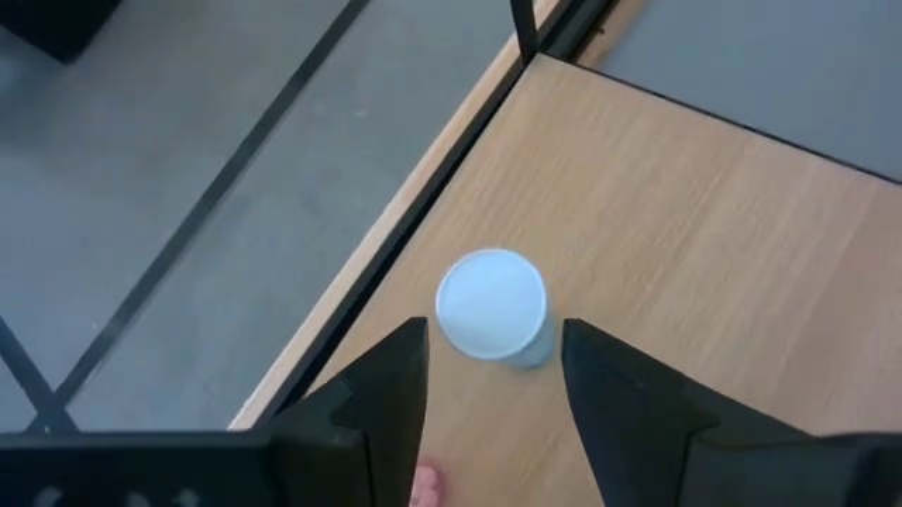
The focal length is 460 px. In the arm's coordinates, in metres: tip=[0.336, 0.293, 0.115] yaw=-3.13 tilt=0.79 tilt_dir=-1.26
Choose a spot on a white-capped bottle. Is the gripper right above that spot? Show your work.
White-capped bottle: at (492, 306)
Where the gripper would land: (497, 337)
Error right in the picture ~ 0.001 m
Error up in the picture ~ 0.005 m
Picture right, in the arm's axes = (cos(yaw), sin(yaw)) = (cos(-3.13), sin(-3.13)) = (-1.000, -0.012)
Picture up, in the arm's axes = (-sin(yaw), cos(yaw)) = (0.012, -1.000)
Move = error right * picture right + error up * picture up = 0.001 * (-1.000, -0.012) + 0.005 * (0.012, -1.000) = (-0.001, -0.005) m
New position = tip + move = (0.336, 0.293) + (-0.001, -0.005) = (0.335, 0.288) m
Distance to move = sqrt((-0.001)**2 + (-0.005)**2) = 0.005 m
Lined up (within 0.02 m)? 0.005 < 0.02, so yes
